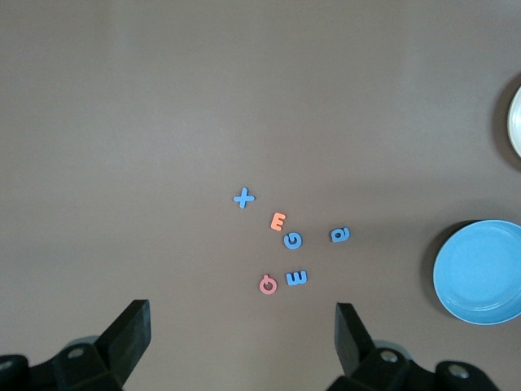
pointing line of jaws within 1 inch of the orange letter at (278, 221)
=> No.
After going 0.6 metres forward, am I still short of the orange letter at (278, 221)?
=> No.
